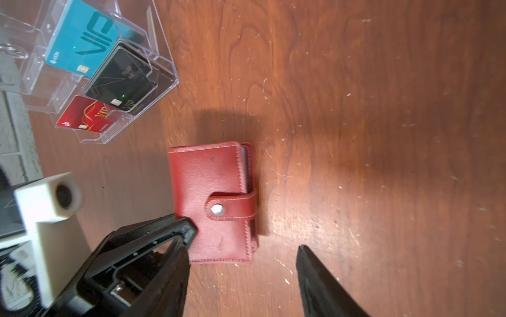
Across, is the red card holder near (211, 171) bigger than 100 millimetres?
nope
